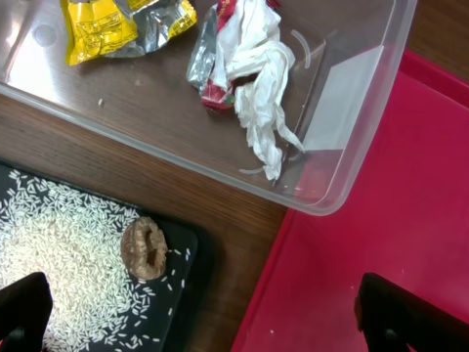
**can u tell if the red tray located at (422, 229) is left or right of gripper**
right

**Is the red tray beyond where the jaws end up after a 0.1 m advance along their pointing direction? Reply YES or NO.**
YES

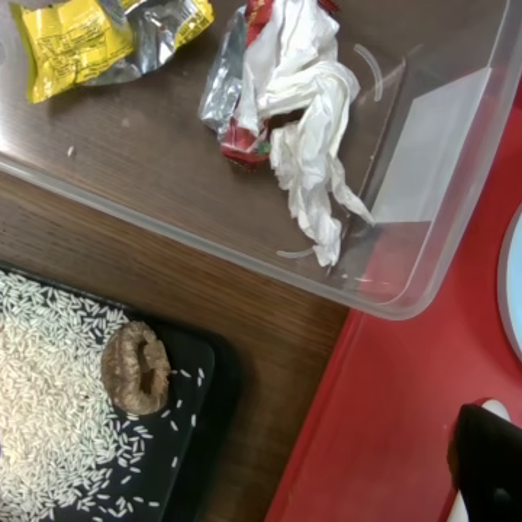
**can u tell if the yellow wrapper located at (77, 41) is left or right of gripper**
left

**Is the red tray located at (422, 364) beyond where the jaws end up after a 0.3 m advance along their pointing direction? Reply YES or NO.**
NO

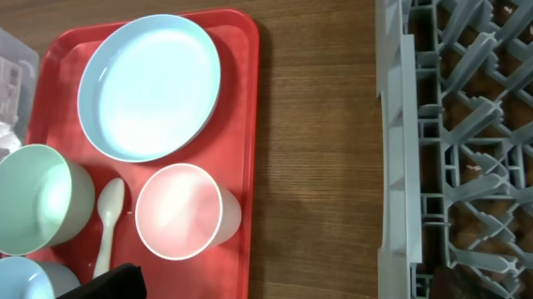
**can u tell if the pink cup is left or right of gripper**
left

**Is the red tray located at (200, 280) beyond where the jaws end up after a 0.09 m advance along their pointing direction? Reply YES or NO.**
YES

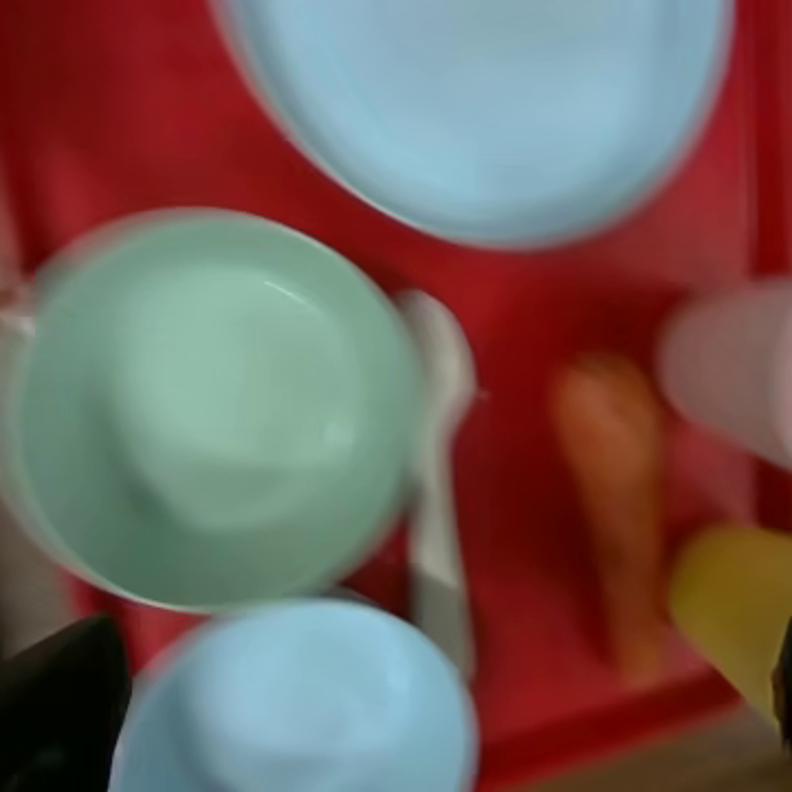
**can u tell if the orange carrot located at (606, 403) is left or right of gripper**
right

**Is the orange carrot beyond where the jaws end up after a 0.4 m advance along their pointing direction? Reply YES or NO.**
NO

